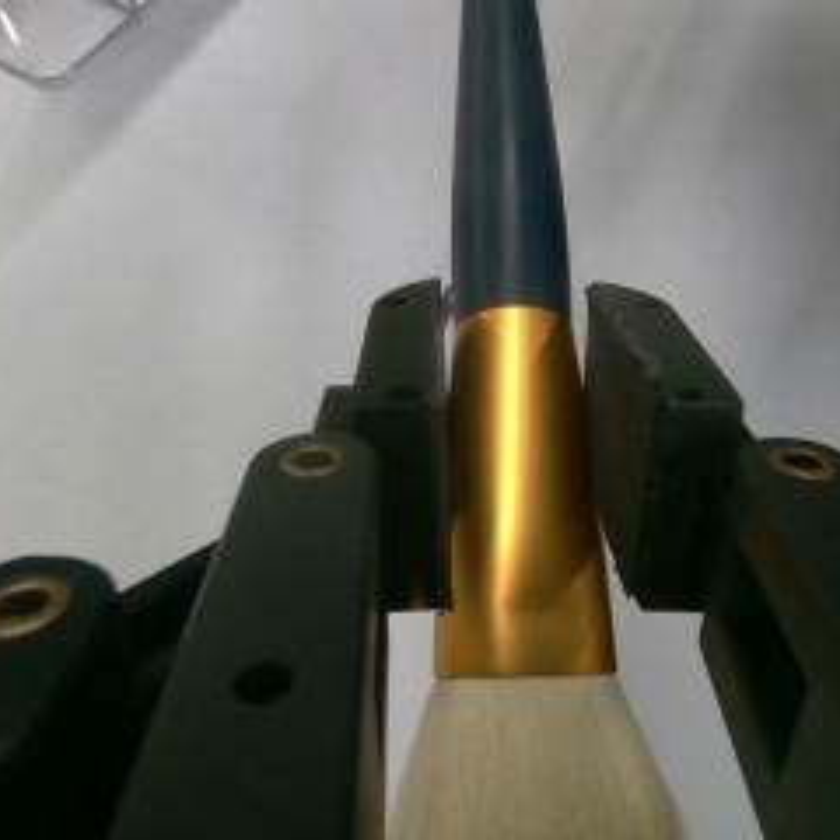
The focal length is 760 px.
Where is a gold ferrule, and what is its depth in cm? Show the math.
Pixel: (526, 621)
Opposite edges: (525, 309), (525, 673)
Apparent size = 673 - 309 = 364 px
True size ≈ 4.3 cm
Depth = focal length · true size / apparent size = 760 · 4.3 / 364 = 9.0 cm
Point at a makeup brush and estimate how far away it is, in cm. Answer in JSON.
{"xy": [530, 764], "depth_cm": 7.5}
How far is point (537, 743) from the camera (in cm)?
7.7
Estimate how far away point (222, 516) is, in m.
0.194
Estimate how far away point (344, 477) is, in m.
0.072
